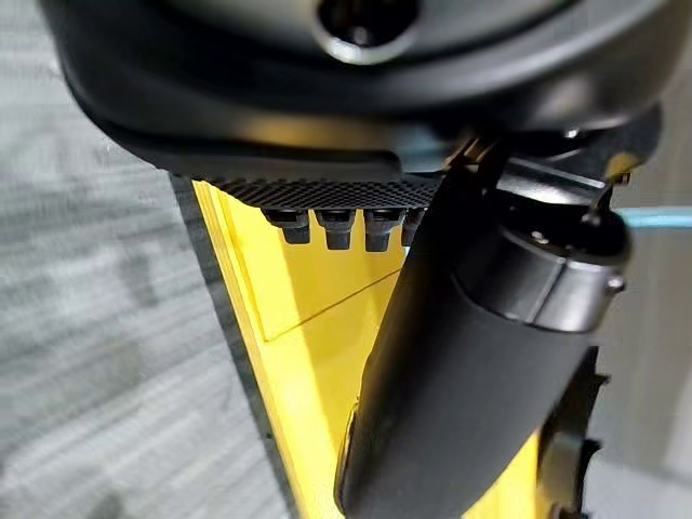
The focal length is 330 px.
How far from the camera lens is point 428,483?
81 mm

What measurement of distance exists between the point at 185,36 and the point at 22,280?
65.6 cm

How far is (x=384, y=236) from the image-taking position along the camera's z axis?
17.1 cm

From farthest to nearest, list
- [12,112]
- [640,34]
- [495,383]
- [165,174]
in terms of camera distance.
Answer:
1. [165,174]
2. [12,112]
3. [495,383]
4. [640,34]

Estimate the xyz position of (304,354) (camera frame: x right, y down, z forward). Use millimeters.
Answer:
(-117, 156, 651)

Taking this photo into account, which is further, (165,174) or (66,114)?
(165,174)

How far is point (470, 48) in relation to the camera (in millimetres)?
42

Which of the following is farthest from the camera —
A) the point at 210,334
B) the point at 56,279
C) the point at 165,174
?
the point at 210,334

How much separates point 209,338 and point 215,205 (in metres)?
0.363

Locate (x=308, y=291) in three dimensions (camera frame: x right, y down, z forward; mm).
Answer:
(-106, 32, 638)

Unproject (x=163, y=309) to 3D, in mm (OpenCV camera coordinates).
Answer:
(-388, 67, 642)

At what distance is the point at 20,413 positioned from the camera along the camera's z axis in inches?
19.64

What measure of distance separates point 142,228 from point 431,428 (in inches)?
26.68

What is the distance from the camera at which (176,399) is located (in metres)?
0.683

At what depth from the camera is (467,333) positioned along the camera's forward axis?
0.063m

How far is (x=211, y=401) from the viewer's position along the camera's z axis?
0.745m

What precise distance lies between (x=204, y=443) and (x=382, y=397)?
0.835 m

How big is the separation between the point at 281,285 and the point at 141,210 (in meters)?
0.287

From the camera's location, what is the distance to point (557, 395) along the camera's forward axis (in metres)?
0.070

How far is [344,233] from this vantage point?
190 mm

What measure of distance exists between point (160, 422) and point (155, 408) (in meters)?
0.034

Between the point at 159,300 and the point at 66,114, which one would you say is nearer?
the point at 66,114

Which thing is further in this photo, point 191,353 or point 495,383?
point 191,353
